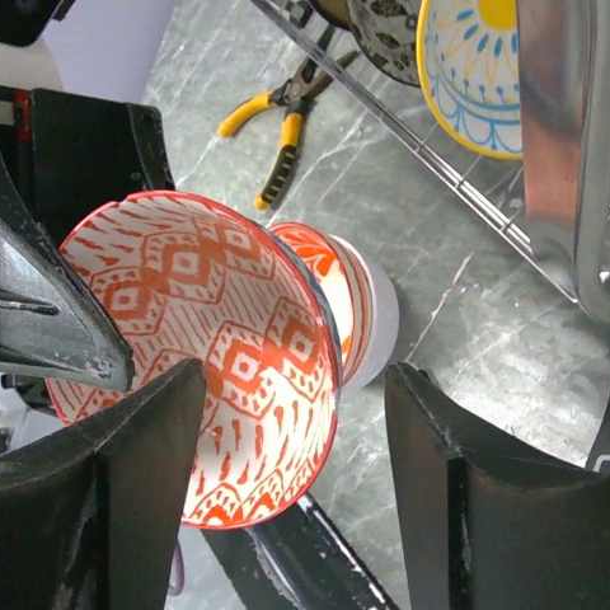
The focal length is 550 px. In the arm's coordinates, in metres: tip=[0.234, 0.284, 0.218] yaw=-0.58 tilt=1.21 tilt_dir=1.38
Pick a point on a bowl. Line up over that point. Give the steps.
Bowl: at (210, 298)
Spot straight below the gripper: (581, 386)
Error right in the image ≈ -0.041 m
Error up in the image ≈ 0.026 m
Image right, in the arm's axes = (cos(yaw), sin(yaw)) = (cos(-0.58), sin(-0.58)) = (0.836, -0.548)
Image up, in the arm's axes = (-sin(yaw), cos(yaw)) = (0.548, 0.836)
Move = error right · image right + error up · image up = -0.041 · (0.836, -0.548) + 0.026 · (0.548, 0.836) = (-0.020, 0.044) m
Goal = tip + move = (0.234, 0.284) + (-0.020, 0.044) = (0.214, 0.328) m
Length of the move = √((-0.020)² + 0.044²) = 0.048 m
Lined up to begin with (within 0.02 m)? 0.048 ≥ 0.02, so no
